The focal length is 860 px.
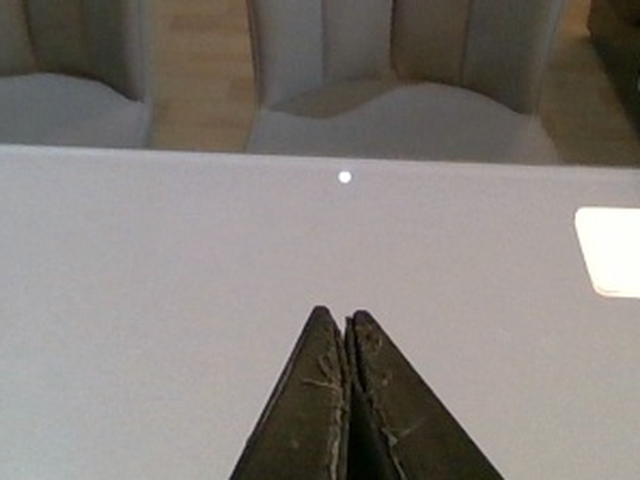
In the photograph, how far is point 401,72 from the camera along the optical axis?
1.354 m

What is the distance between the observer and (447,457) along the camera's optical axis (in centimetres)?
7.8

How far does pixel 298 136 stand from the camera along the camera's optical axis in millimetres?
1288

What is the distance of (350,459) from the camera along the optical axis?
0.294 feet

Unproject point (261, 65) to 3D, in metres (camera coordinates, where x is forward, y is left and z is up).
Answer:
(1.297, 0.090, 0.268)

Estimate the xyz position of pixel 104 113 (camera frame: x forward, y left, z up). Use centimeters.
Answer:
(134.8, 34.6, 20.4)

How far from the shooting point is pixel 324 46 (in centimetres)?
130.9

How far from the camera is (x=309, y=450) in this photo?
0.078 metres

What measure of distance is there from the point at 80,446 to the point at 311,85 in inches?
36.35

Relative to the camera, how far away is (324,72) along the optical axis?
52.96 inches

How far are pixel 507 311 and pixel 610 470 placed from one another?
5.21 inches

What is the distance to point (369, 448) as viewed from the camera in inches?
3.27

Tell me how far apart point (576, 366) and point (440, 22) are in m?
0.793

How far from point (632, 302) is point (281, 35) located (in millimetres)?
771

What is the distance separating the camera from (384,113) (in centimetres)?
133.9

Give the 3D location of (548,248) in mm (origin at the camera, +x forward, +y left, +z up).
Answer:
(670, -174, -5)

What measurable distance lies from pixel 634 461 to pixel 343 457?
0.497 metres
